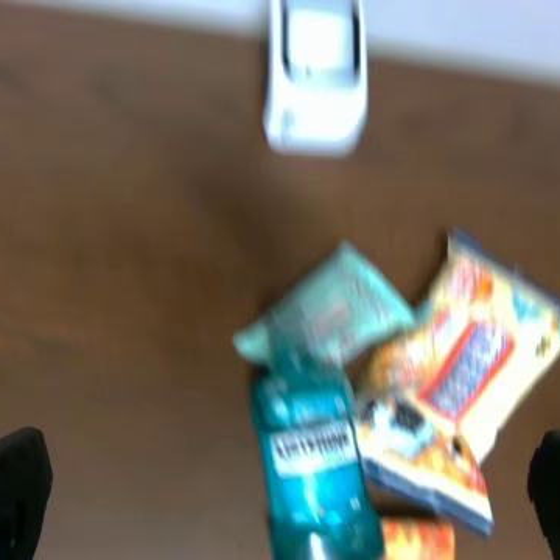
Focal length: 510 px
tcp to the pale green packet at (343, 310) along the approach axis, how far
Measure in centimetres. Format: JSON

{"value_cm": 27.1}

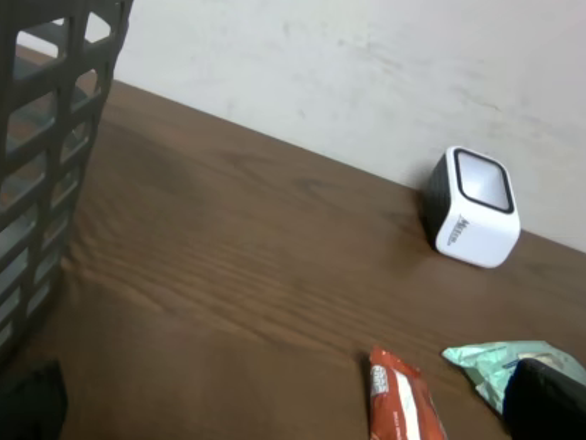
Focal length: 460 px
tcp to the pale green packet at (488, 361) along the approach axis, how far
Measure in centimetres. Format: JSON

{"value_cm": 20.5}

